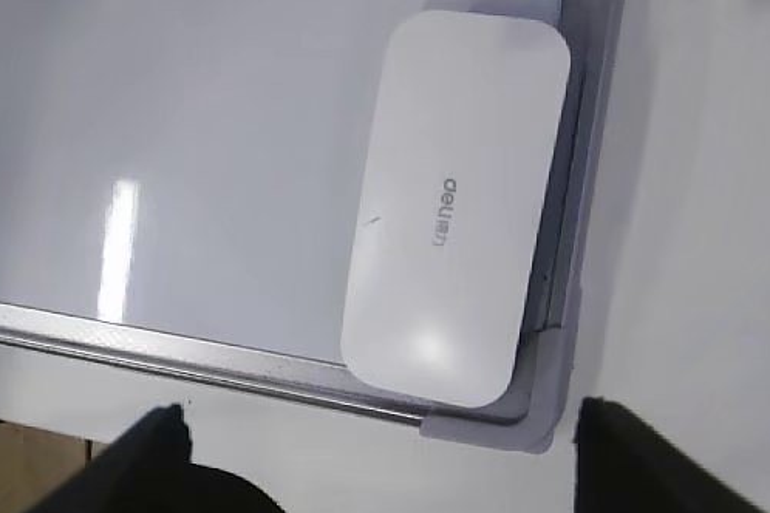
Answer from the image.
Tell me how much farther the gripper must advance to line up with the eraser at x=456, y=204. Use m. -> About 0.142 m.
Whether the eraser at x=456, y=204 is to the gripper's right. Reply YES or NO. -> YES
